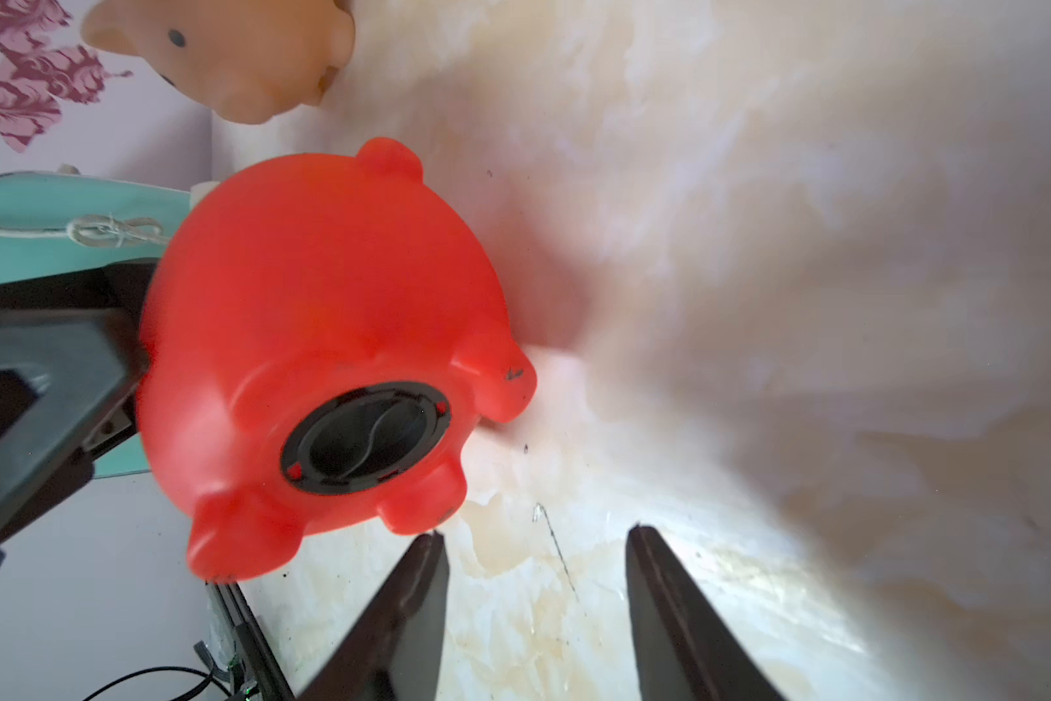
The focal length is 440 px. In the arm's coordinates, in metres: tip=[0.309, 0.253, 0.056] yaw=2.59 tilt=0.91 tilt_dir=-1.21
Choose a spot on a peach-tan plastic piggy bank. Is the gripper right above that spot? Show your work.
Peach-tan plastic piggy bank: pixel (220, 5)
Going straight down, the gripper lands at: (650, 502)
Offset right in the picture ≈ -0.180 m
Offset up in the picture ≈ 0.188 m
Picture right, in the arm's axes = (cos(yaw), sin(yaw)) = (cos(2.59), sin(2.59)) = (-0.852, 0.524)
Picture up, in the arm's axes = (-sin(yaw), cos(yaw)) = (-0.524, -0.852)
Move = offset right × picture right + offset up × picture up = -0.180 × (-0.852, 0.524) + 0.188 × (-0.524, -0.852) = (0.055, -0.254) m
Goal = tip + move = (0.309, 0.253) + (0.055, -0.254) = (0.364, -0.001) m
Distance to move = √(0.055² + (-0.254)²) = 0.260 m
Lined up (within 0.02 m)? 0.260 ≥ 0.02, so no
